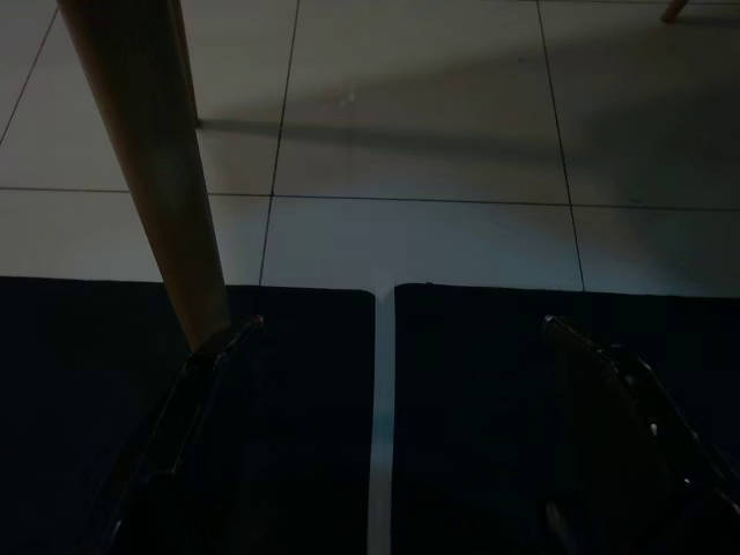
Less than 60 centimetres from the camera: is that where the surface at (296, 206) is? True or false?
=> false
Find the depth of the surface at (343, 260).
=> 82.9 centimetres
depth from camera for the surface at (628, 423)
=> 7.9 centimetres
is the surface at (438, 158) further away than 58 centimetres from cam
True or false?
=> true
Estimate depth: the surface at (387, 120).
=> 97.2 centimetres
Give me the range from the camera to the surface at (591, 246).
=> 88.2 centimetres
